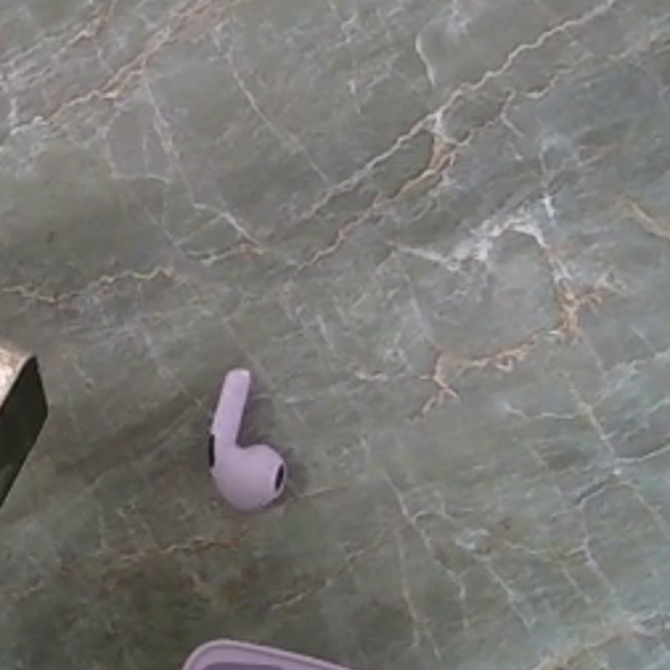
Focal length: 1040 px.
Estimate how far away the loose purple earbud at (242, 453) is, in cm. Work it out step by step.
Physical size ≈ 2.8 cm
Opposite edges: (220, 397), (263, 506)
Size in the image = sqrt((263 - 220)^2 + (506 - 397)^2) = 117 px
Depth = focal length * physical size / size in the image = 1040 * 2.8 / 117 = 24.9 cm
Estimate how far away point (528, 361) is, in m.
0.230
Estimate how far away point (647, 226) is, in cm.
22.4
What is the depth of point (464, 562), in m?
0.231
